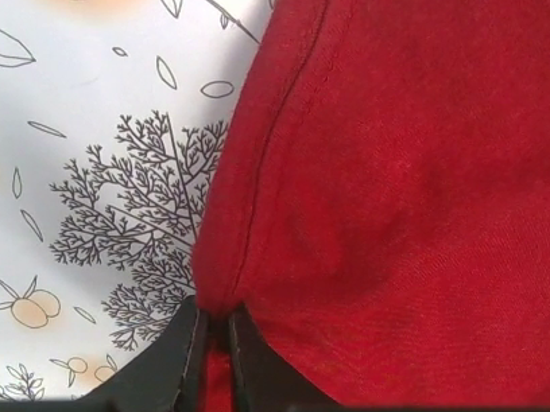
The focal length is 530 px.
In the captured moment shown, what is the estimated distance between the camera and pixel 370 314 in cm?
14.7

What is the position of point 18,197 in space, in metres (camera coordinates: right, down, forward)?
(-0.065, -0.002, 0.129)

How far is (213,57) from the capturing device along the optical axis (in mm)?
121

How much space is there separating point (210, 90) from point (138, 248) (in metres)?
0.046

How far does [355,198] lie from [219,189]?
0.110ft

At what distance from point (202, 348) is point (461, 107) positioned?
0.268 ft

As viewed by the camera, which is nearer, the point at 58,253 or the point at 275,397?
the point at 275,397

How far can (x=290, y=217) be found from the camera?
0.133 metres

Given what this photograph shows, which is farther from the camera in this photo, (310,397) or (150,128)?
(150,128)

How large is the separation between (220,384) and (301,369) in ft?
0.081

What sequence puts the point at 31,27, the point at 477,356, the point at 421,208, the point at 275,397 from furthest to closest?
the point at 477,356
the point at 421,208
the point at 31,27
the point at 275,397

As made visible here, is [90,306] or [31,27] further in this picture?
[90,306]

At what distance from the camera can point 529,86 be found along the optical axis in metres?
0.127

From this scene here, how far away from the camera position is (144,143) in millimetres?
127

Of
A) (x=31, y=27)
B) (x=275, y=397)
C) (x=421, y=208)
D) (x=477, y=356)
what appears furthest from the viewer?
(x=477, y=356)

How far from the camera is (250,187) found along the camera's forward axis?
12.7cm

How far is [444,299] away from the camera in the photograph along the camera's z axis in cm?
14.8

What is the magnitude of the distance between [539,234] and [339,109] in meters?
0.064

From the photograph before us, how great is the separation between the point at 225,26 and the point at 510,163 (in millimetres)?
75

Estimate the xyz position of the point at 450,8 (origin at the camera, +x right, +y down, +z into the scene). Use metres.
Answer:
(0.037, -0.041, 0.119)

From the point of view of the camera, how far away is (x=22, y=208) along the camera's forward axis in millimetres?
131

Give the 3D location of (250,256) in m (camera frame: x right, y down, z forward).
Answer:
(-0.007, 0.013, 0.134)

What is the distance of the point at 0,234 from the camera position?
0.437 ft
